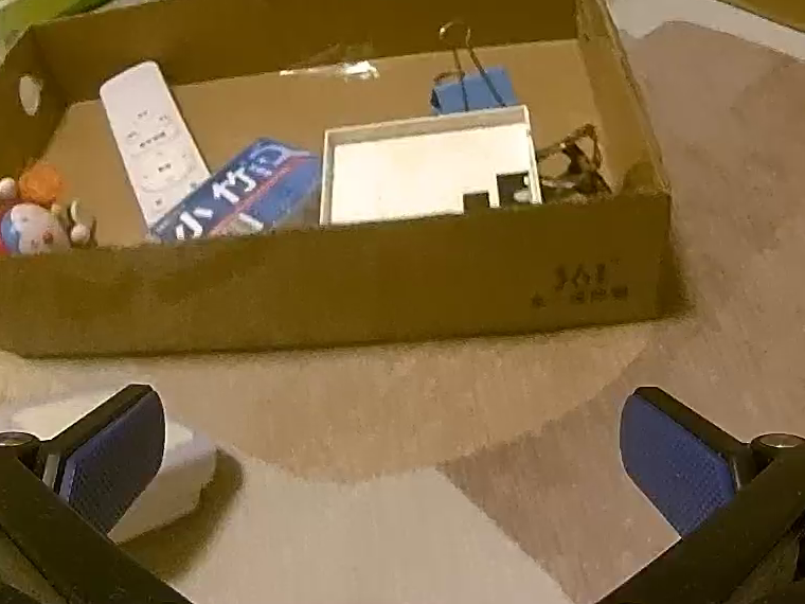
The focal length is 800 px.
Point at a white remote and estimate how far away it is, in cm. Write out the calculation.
Position in the image: (153, 142)
Edges: (121, 158), (186, 125)
Apparent size = sqrt((186 - 121)^2 + (158 - 125)^2) = 73 px
Actual size ≈ 3.9 cm
Distance = focal length * actual size / apparent size = 800 * 3.9 / 73 = 42.7 cm
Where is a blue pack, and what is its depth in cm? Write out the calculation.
Position in the image: (243, 200)
Edges: (178, 203), (319, 173)
Apparent size = sqrt((319 - 178)^2 + (203 - 173)^2) = 144 px
Actual size ≈ 6.3 cm
Distance = focal length * actual size / apparent size = 800 * 6.3 / 144 = 35.0 cm
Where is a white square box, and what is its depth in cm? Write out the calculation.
Position in the image: (433, 174)
Edges: (321, 183), (534, 152)
Apparent size = sqrt((534 - 321)^2 + (183 - 152)^2) = 215 px
Actual size ≈ 8.9 cm
Distance = focal length * actual size / apparent size = 800 * 8.9 / 215 = 33.1 cm
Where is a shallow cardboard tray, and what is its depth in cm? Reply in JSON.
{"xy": [290, 290], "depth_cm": 28.3}
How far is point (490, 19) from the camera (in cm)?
43.7
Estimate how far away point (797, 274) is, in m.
0.292
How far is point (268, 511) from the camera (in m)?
0.257
